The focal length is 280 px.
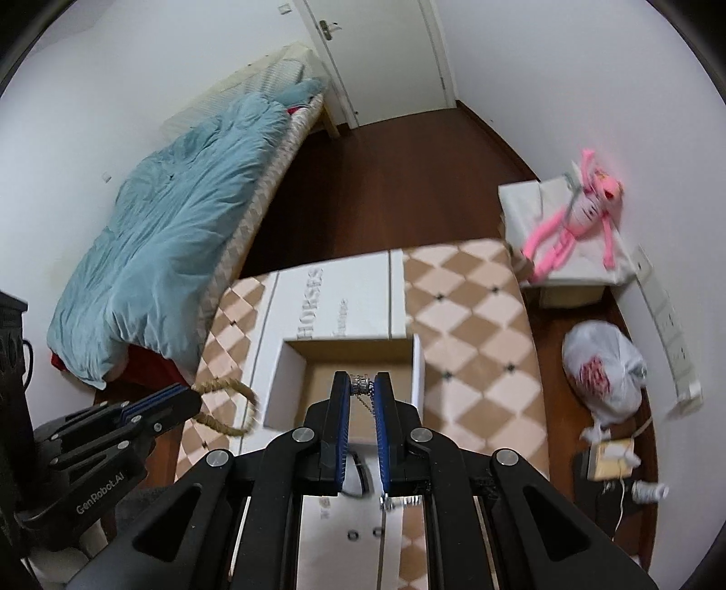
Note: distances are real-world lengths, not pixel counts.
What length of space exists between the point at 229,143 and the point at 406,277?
109.1cm

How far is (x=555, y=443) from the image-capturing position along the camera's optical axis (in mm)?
561

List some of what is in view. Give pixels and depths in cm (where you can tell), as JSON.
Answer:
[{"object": "pink plush toy", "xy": [572, 227], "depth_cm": 62.0}, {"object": "chain", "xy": [361, 386]}, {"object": "plastic bag", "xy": [604, 368]}, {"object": "tan checkered cloth", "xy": [472, 327], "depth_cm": 36.2}, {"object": "bead bracelet", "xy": [227, 409]}]

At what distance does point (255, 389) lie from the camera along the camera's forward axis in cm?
41.5

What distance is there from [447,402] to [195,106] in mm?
2696

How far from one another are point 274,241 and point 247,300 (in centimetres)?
97.9

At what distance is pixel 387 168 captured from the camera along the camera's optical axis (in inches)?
59.10

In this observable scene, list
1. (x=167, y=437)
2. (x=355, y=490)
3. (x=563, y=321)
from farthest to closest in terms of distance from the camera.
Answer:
(x=167, y=437) → (x=563, y=321) → (x=355, y=490)

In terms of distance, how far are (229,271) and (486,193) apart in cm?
114.3

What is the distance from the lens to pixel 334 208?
1.42 m

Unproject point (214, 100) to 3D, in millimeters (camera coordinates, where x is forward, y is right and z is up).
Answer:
(1582, -1198, 1702)

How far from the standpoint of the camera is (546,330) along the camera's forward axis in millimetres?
731

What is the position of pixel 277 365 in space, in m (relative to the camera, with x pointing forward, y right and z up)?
(0.339, -0.106, -0.071)

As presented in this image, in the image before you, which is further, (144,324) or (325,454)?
(144,324)

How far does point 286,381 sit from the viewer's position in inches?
13.77

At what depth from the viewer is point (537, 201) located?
751mm

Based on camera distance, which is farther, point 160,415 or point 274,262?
point 274,262

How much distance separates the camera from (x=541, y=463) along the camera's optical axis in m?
0.24
